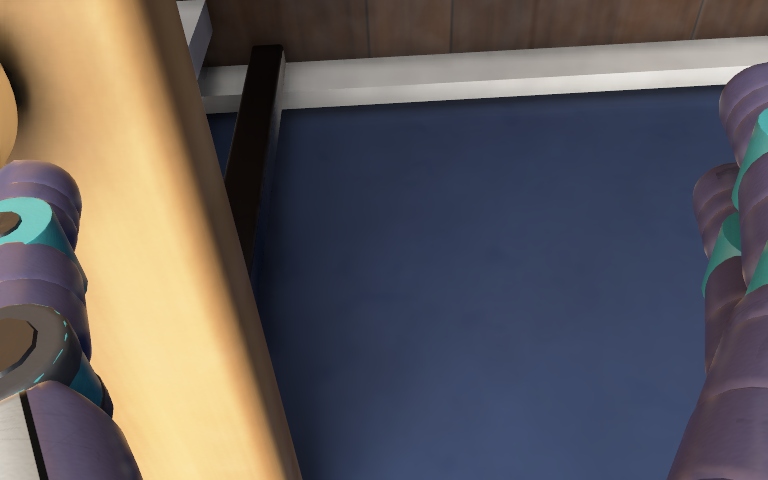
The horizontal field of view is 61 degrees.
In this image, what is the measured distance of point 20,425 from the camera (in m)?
0.069

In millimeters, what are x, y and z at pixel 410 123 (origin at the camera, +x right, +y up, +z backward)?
(40, 175, -981)

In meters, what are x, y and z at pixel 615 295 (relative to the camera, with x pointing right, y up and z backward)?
(0.256, -0.061, -0.721)

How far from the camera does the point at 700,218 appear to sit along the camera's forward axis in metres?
0.115

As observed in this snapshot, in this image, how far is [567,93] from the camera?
1.025 meters

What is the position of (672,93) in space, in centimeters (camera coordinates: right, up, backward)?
(44.9, 22.8, -101.4)

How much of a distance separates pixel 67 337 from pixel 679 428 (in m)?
0.630

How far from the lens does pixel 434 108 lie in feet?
3.307

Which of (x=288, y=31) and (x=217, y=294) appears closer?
(x=217, y=294)

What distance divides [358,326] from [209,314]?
1.512 ft

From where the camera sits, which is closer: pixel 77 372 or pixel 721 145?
pixel 77 372

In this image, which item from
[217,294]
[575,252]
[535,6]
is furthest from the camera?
[535,6]

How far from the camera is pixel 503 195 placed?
852 mm

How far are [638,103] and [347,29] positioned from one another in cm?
46.2

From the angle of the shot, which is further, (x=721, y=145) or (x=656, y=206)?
(x=721, y=145)

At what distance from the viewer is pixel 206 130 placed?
0.755ft

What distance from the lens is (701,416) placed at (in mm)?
60

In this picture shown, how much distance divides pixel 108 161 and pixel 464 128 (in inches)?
31.82

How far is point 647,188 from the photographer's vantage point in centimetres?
85.1

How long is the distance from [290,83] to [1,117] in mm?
868

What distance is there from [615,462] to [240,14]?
31.51 inches

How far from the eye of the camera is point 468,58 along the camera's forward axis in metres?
1.036

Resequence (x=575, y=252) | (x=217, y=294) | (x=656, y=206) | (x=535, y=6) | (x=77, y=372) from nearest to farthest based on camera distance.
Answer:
(x=77, y=372) < (x=217, y=294) < (x=575, y=252) < (x=656, y=206) < (x=535, y=6)
